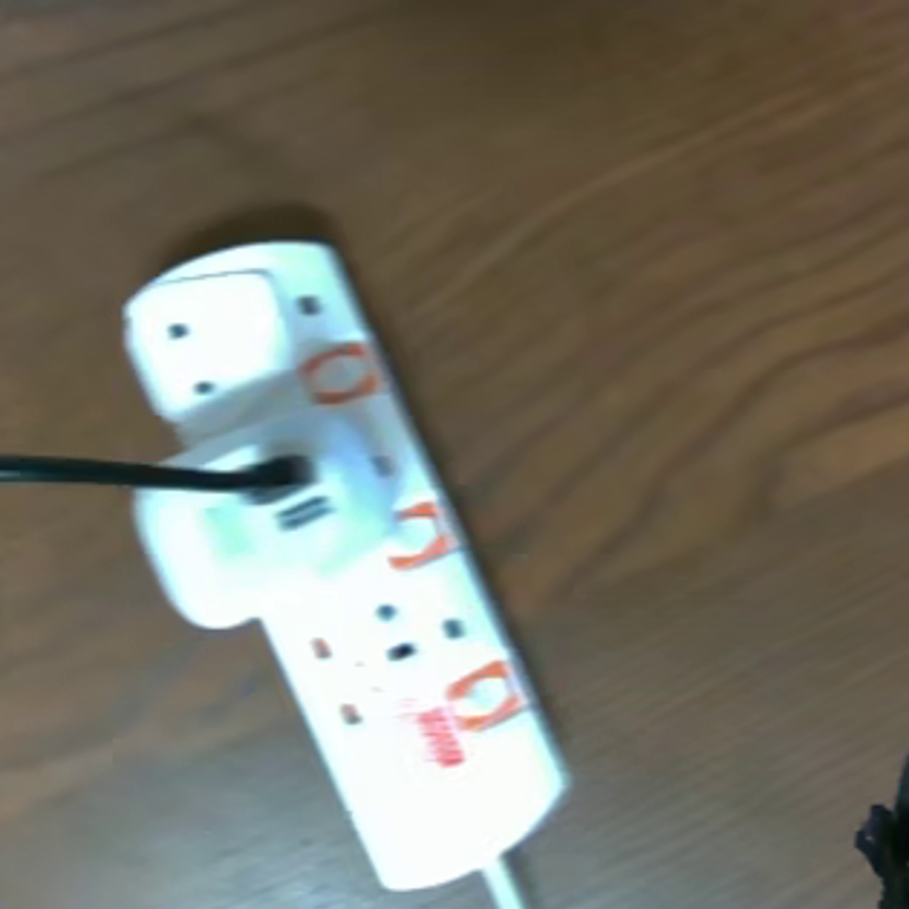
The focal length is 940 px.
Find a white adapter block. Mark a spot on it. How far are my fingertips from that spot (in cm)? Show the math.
Where the fingertips would meet: at (378, 859), depth ≈ 9.5 cm
White adapter block: at (336, 561), depth ≈ 26.4 cm
Ahead = object depth - fingertip depth = 26.4 - 9.5 = 16.9 cm
Right of the fingertips ≈ -1.2 cm
Down from the fingertips ≈ -2.2 cm
Total distance = sqrt(ahead^2 + right^2 + down^2) = sqrt(16.9^2 + (-1.2)^2 + (-2.2)^2) = 17.1 cm
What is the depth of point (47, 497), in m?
0.321
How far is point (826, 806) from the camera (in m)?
0.312
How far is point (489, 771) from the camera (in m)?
0.289
